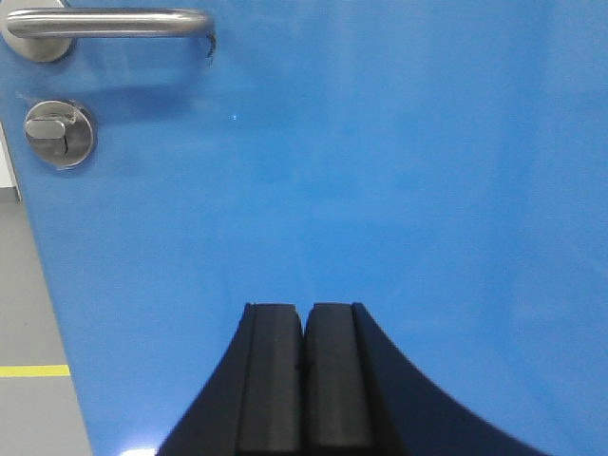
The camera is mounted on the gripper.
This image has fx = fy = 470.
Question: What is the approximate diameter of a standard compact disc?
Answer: About 12 centimetres

Question: Taking point 168,25 as the reference, how far behind it is point 328,262 in depth? Give it in meters.
Answer: 0.163

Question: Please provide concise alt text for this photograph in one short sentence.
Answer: A robot gripper faces a blue door with a metal handle and a round lock.

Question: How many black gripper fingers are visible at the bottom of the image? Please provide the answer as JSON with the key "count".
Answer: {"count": 2}

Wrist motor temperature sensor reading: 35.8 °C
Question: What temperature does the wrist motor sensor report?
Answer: 35.8 °C

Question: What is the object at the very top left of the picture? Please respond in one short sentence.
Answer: It is a horizontal metal door handle.

